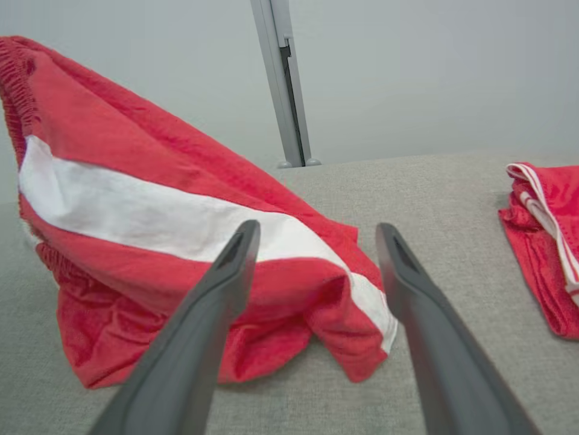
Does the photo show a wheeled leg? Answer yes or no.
No
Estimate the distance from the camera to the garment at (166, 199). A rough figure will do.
17 cm
